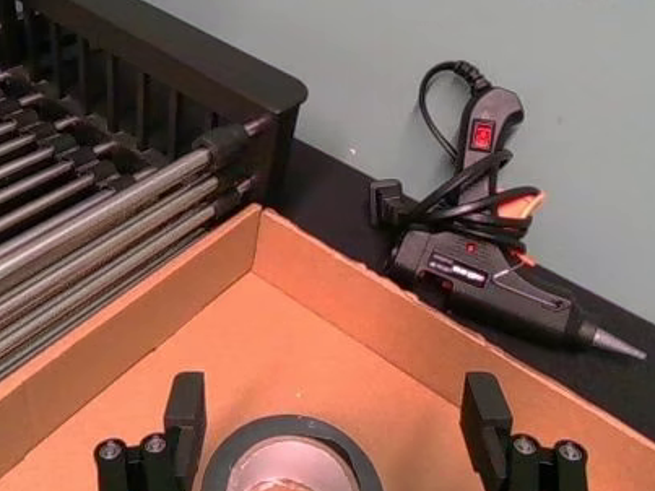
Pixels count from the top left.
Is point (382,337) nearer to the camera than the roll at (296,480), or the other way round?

The roll at (296,480) is nearer the lens.

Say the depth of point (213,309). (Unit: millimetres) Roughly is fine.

The camera is 292 mm from point (213,309).

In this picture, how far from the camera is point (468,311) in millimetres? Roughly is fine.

Maybe 315 mm.

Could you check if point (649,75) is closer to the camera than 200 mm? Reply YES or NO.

NO

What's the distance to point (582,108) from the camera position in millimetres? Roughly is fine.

Maybe 299 mm.

